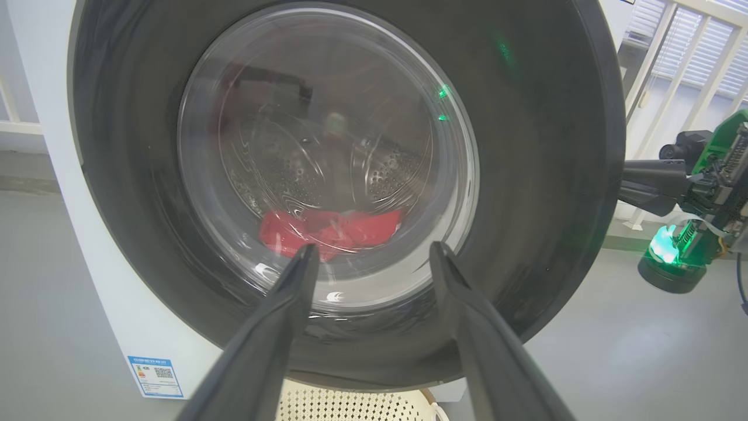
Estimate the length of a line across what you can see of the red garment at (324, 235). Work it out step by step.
True size ≈ 18.5 cm
Endpoints: (259, 235), (391, 235)
Apparent size = 391 - 259 = 132 px
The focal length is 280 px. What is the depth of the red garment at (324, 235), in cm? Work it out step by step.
Depth = focal length × true size / apparent size = 280 × 18.5 / 132 = 39.2 cm
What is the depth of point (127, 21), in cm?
21.4
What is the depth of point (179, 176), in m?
0.31
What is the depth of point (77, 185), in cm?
29.8
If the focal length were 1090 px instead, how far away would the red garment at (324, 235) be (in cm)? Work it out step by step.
Depth = focal length × true size / apparent size = 1090 × 18.5 / 132 = 152.8 cm
